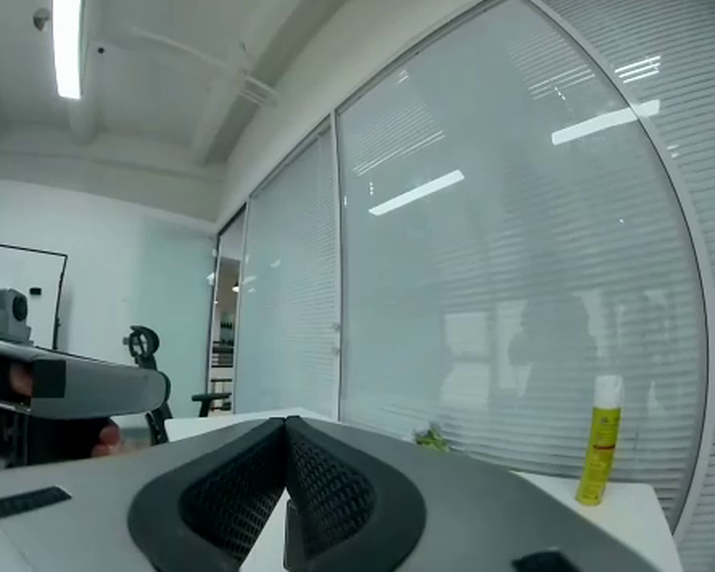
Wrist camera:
<question>Where along the depth axis is the spot at pixel [168, 332], counting from the camera in metres?</question>
<answer>1.86</answer>
<question>How far into the scene is the spot at pixel [123, 189], counting from the camera in metres?</question>
<answer>1.69</answer>
<question>Quick one: the spot at pixel [124, 124] or the spot at pixel [298, 179], which is farther out from the camera?</question>
<answer>spot at pixel [124, 124]</answer>
